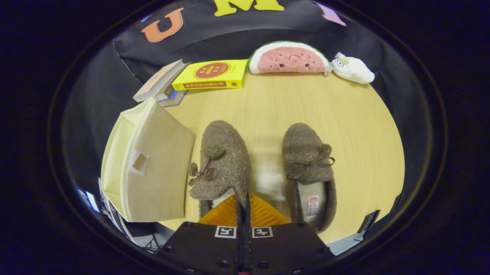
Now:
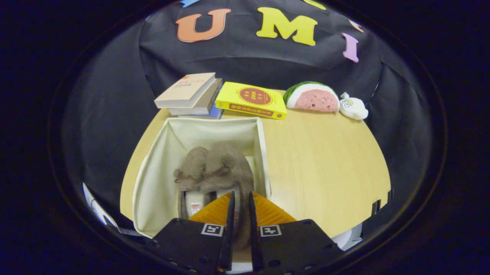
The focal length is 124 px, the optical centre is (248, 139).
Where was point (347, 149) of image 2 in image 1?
[335, 121]
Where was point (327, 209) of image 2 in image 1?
hidden
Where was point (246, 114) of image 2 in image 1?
[204, 90]
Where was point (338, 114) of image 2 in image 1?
[330, 76]
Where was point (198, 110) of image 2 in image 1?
[161, 97]
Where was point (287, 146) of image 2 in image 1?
[231, 118]
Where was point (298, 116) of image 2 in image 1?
[265, 82]
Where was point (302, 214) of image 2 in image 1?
hidden
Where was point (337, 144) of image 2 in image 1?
[317, 112]
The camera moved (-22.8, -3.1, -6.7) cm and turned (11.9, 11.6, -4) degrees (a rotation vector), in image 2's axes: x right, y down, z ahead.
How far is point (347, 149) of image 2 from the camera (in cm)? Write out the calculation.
Same point in image 1: (335, 121)
Lens distortion: too large to triangulate
Estimated depth ≈ 38.3 cm
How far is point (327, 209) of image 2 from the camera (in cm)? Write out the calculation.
Same point in image 1: hidden, so can't triangulate
Estimated depth ≈ 22.3 cm
